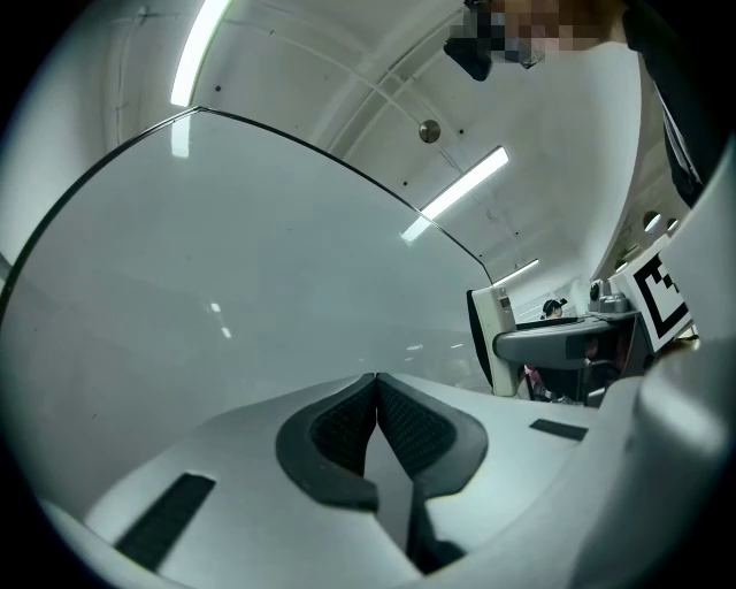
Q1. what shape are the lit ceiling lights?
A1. they're long, thin bars.

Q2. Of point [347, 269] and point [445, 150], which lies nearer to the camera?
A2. point [347, 269]

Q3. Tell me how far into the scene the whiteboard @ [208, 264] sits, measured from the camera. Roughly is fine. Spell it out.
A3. twelve centimetres

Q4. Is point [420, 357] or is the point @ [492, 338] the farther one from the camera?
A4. point [420, 357]

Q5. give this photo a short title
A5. fisheye view past a gripper

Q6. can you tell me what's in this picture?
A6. a fisheye shot shows dark gripper fingers in front of a big pale glossy panel, with a white ceiling above and some equipment and a person off to the right.

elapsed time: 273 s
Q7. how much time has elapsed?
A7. 273 s

